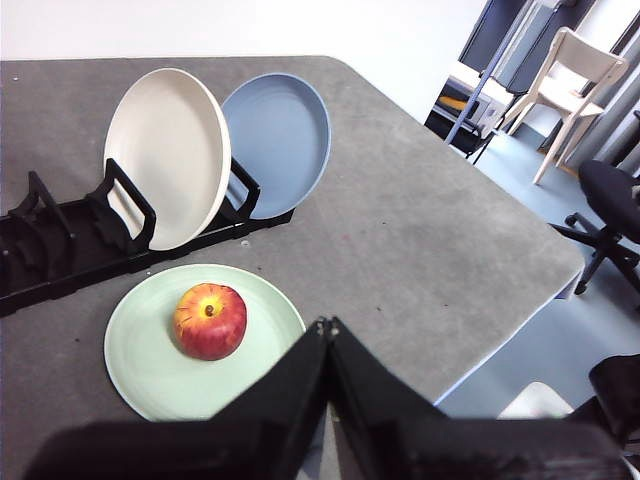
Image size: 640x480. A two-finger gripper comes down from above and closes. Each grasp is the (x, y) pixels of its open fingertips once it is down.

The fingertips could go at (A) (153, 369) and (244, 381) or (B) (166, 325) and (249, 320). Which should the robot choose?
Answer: B

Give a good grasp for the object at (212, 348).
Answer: [[164, 316], [253, 334]]

